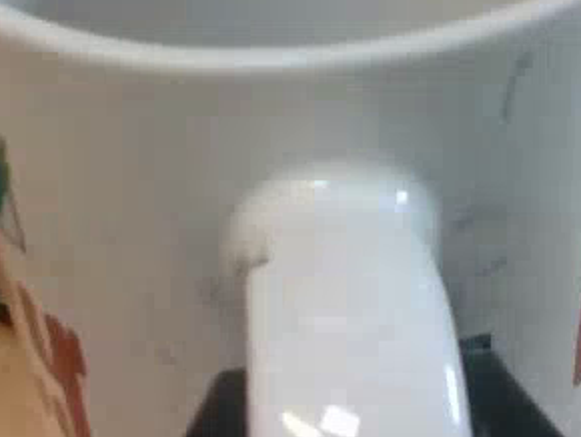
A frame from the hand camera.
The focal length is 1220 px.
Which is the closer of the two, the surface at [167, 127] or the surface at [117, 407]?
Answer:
The surface at [167, 127]
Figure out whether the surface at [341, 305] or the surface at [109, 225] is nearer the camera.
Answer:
The surface at [341, 305]
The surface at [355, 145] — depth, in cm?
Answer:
11.4 centimetres
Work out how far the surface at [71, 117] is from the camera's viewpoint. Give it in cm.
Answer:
11.6 centimetres
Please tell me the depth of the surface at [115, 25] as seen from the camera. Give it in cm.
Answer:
17.2 centimetres
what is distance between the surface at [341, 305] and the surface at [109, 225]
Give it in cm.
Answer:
3.6 centimetres
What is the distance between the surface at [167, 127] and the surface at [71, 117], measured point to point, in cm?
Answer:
1.1 centimetres
